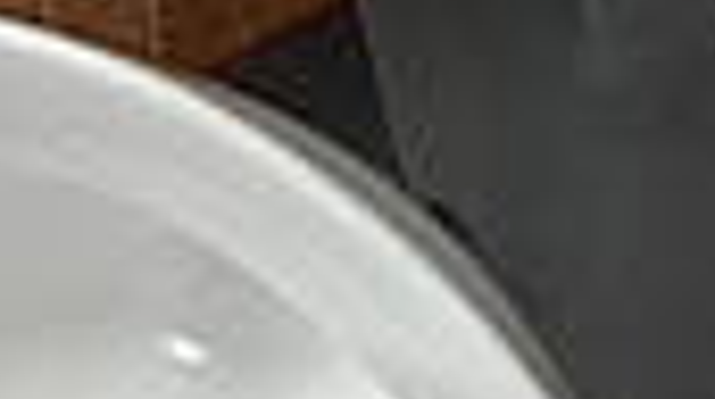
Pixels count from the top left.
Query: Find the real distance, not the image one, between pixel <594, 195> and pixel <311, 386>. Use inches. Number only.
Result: 12
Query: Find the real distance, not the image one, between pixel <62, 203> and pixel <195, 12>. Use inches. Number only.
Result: 32
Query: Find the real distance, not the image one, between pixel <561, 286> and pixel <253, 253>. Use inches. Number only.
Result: 13
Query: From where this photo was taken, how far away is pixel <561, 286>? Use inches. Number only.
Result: 16
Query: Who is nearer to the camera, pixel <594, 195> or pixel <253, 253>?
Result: pixel <253, 253>
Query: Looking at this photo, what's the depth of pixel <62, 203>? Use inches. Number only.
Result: 6
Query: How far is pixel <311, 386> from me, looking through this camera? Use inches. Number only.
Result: 6
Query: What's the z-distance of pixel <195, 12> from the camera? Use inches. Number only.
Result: 37
